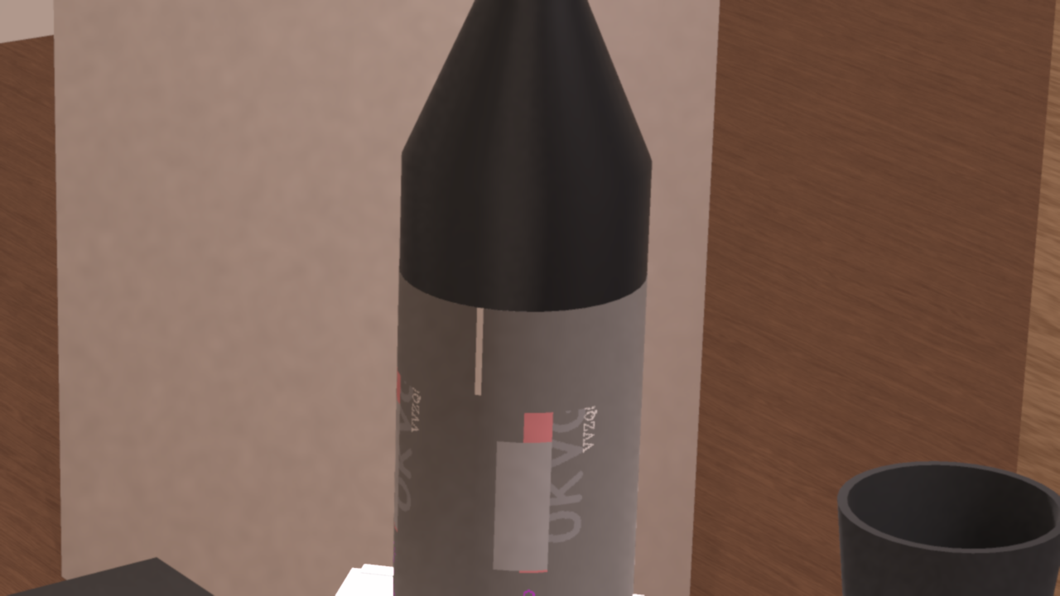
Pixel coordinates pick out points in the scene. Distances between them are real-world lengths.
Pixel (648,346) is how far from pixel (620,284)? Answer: Approx. 2.34 metres
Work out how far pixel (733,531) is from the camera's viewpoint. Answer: Approx. 4.28 metres
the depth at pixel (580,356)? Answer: Approx. 1.08 metres
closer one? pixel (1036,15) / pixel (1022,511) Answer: Pixel (1022,511)
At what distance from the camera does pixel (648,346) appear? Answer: Approx. 3.42 metres
